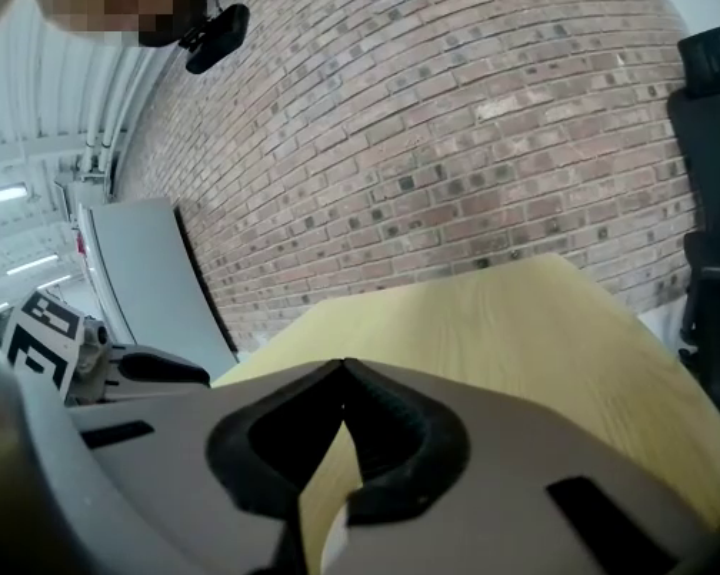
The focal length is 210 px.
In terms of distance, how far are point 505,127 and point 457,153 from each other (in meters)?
0.152

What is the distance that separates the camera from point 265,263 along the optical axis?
0.941m

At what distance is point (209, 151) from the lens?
0.807 meters

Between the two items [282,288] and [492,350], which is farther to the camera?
[282,288]

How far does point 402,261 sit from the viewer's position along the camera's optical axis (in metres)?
0.697

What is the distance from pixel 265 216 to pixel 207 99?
75.0cm

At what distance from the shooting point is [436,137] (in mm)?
498

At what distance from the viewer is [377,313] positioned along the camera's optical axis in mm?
440

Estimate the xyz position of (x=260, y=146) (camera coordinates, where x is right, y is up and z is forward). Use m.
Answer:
(-0.400, 0.564, 0.696)

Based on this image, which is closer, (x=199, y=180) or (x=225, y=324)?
(x=199, y=180)

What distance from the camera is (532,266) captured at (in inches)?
13.85

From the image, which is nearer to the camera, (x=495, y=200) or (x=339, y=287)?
(x=495, y=200)

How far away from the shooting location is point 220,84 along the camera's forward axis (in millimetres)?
623

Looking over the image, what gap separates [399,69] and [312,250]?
2.268 ft

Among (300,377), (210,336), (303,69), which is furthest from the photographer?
(210,336)

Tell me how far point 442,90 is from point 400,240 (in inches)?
18.34

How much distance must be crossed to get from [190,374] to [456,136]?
2.427 ft

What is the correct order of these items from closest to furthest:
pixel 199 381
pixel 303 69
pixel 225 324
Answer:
pixel 199 381 < pixel 303 69 < pixel 225 324

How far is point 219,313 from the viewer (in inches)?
51.76

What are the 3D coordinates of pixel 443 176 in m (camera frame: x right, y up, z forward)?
(0.243, 0.307, 0.540)

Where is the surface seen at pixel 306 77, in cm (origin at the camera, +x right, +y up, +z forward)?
(-17.7, 72.4, 51.9)

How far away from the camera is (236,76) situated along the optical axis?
0.583 metres

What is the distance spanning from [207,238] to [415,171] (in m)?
1.171
